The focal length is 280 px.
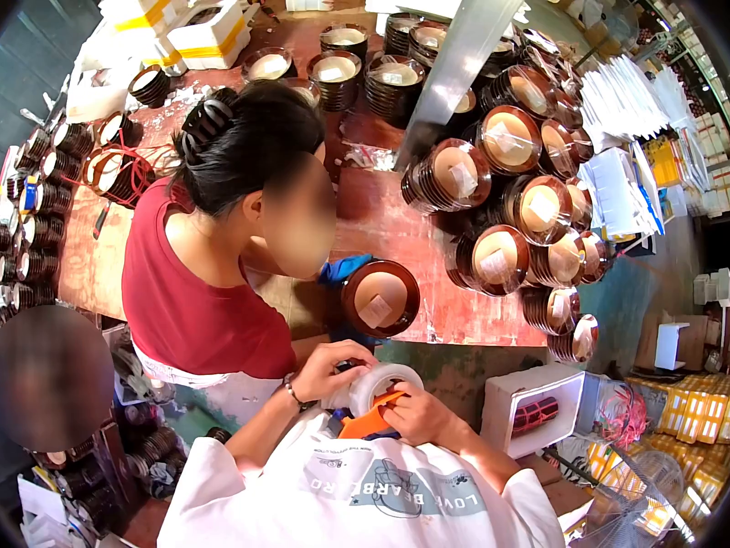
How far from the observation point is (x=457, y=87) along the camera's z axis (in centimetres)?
45.6

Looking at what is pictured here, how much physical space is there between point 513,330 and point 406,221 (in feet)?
1.72

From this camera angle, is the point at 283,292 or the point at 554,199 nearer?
the point at 554,199

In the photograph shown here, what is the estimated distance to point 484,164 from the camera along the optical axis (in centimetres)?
59.7

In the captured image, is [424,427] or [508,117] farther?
[508,117]

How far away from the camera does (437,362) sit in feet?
5.21

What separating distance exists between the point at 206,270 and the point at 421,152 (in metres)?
0.62

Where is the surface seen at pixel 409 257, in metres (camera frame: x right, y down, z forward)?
(0.130, -0.049, 0.825)

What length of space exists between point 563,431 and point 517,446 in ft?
1.13

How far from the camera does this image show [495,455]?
400mm

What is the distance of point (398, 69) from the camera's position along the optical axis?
673 mm

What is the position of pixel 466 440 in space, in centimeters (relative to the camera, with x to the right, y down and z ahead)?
(17.9, 28.7, 40.3)

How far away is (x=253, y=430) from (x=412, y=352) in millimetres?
1246

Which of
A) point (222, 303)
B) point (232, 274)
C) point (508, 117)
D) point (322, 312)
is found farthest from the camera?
point (322, 312)

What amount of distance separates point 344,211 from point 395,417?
23.42 inches

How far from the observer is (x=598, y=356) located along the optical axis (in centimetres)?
176.7

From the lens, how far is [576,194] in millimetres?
626

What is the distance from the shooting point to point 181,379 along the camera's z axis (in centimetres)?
59.8

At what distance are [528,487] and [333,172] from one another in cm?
93.8

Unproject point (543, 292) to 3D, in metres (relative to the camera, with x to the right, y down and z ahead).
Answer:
(0.556, 0.057, 0.743)

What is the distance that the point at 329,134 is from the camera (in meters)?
0.86

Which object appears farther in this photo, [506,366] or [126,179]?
[506,366]

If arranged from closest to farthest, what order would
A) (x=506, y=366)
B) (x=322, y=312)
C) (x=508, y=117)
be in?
1. (x=508, y=117)
2. (x=322, y=312)
3. (x=506, y=366)
